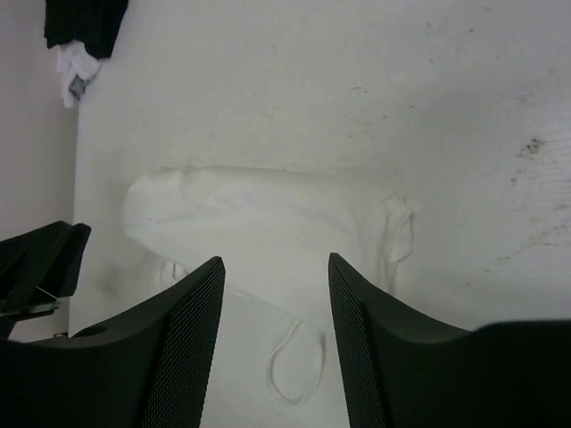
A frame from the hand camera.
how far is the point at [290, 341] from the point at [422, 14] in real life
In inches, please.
9.7
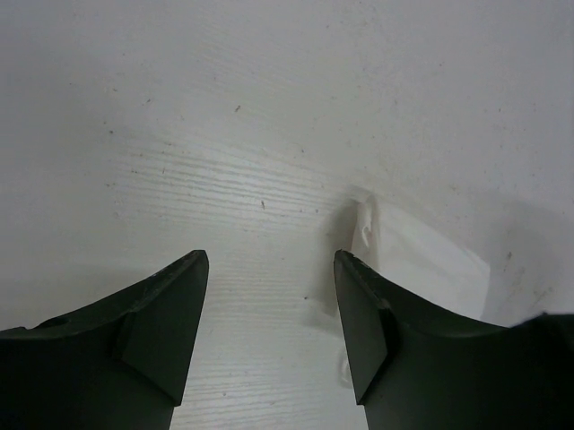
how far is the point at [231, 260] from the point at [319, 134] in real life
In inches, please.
4.5
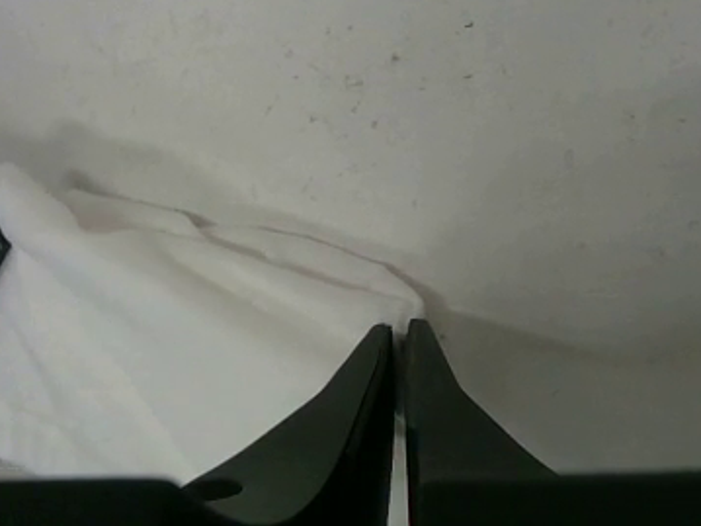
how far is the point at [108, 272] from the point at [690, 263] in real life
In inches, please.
5.7
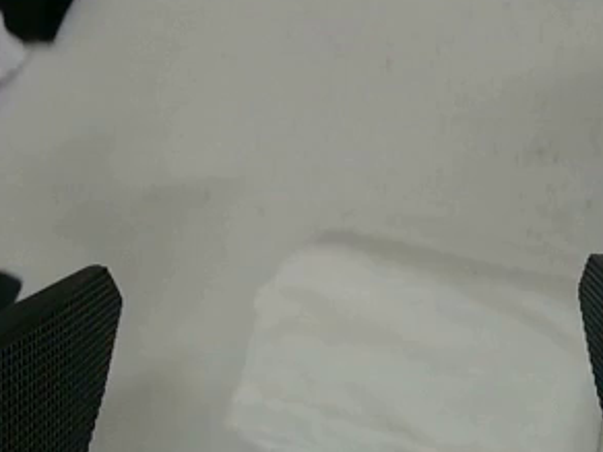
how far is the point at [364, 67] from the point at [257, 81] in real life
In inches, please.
3.4
